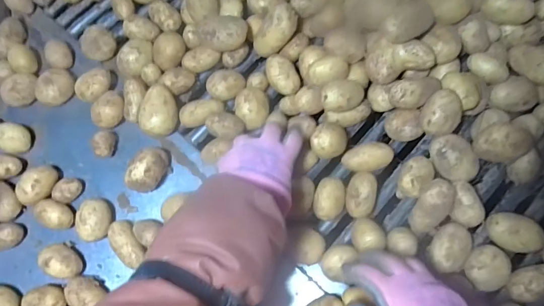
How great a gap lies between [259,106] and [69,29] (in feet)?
1.16

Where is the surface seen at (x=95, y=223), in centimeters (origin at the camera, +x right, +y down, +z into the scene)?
(-22.4, 9.0, 49.0)

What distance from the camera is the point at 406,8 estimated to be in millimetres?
452

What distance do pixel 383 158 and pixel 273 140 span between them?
14.8cm

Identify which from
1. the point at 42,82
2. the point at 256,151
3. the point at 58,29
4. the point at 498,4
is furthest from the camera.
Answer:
the point at 58,29

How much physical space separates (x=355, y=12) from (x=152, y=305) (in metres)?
0.42

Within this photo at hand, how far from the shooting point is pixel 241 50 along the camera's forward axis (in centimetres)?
55.4

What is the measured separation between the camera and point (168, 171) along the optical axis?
52.8 centimetres

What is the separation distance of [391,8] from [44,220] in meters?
0.50

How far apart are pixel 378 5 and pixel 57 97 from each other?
461 millimetres

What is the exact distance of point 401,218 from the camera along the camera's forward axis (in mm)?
496

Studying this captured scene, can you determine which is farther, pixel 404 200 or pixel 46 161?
pixel 46 161

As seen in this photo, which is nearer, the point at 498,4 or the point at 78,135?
the point at 498,4

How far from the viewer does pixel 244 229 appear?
1.070ft

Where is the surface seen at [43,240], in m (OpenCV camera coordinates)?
(-0.311, 0.119, 0.524)

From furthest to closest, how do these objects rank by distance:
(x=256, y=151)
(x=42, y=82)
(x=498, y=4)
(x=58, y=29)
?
(x=58, y=29) → (x=42, y=82) → (x=498, y=4) → (x=256, y=151)

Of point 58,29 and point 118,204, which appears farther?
point 58,29

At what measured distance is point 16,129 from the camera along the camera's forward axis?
0.54m

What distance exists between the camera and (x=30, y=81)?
1.819ft

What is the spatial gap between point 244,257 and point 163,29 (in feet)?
1.34

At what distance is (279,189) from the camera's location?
402 millimetres

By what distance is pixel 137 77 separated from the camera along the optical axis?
1.816 feet

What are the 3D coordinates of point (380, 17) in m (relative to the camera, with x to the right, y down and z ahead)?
(0.136, -0.170, 0.481)
